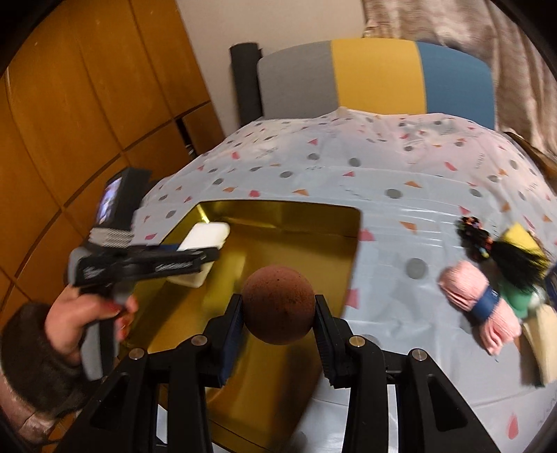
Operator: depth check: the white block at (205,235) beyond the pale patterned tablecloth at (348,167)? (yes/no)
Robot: No.
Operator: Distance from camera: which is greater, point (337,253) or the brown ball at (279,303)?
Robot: point (337,253)
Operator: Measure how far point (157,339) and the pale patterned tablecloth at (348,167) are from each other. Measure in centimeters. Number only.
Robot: 47.0
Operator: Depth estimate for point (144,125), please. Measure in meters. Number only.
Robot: 0.817
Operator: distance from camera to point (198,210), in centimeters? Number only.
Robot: 36.2
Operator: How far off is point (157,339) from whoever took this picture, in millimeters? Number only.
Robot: 241
